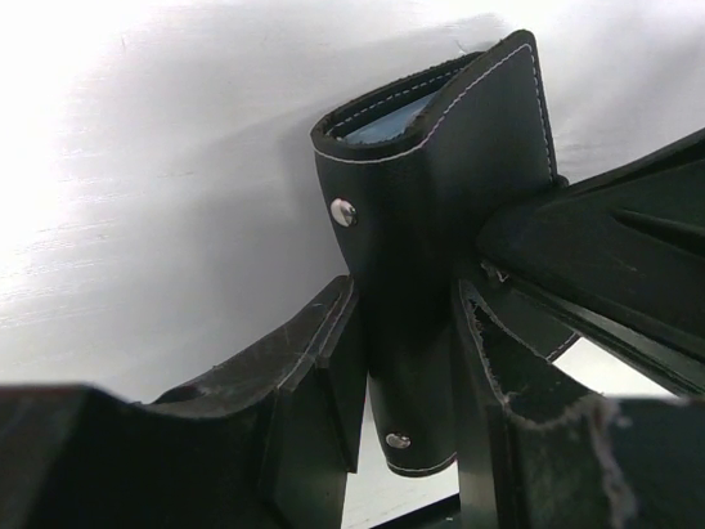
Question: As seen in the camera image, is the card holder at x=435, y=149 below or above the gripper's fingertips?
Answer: above

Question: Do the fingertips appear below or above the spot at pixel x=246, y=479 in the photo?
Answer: above

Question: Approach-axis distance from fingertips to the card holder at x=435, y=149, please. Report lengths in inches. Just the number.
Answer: 0.4

